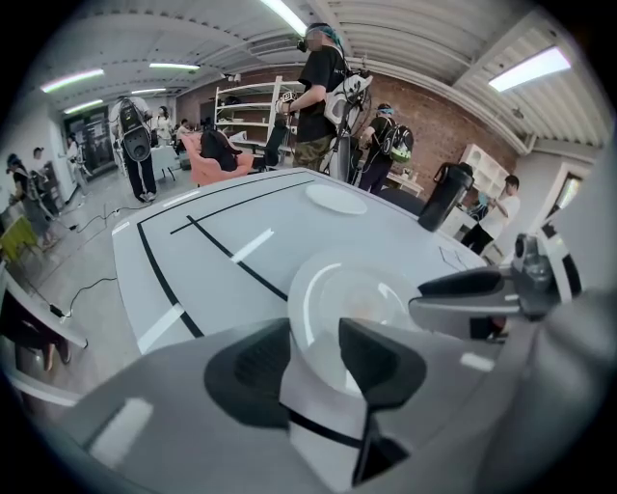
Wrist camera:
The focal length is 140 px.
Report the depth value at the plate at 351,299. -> That's 126 millimeters.
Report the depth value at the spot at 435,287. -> That's 134 millimeters.
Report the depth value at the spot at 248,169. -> That's 1535 millimeters.
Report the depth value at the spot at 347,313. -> That's 118 millimeters.
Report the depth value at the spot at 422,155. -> That's 2038 millimeters.
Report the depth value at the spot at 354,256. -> That's 146 millimeters.
